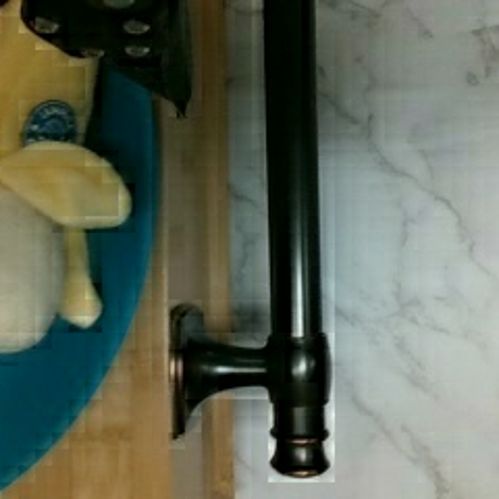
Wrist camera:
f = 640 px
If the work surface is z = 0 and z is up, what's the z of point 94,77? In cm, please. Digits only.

15.0

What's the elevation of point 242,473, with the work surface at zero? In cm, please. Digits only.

0.0

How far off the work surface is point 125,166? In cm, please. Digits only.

15.0

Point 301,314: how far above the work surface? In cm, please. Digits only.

9.0

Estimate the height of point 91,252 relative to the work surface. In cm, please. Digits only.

14.5

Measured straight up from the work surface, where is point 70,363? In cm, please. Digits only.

15.0

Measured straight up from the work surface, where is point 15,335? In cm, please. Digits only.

18.6

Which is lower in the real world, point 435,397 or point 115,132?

point 435,397

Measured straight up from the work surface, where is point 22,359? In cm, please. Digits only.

14.3

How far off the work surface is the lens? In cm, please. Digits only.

34.9

